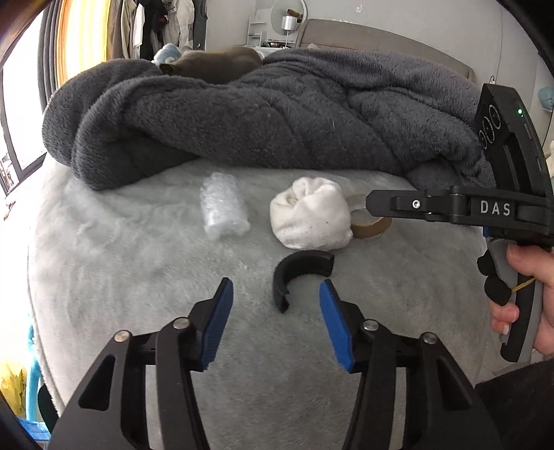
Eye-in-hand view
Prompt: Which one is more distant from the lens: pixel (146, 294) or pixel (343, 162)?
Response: pixel (343, 162)

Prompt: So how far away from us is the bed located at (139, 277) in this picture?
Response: 12.9 cm

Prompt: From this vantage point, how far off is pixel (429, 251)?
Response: 18.1 cm

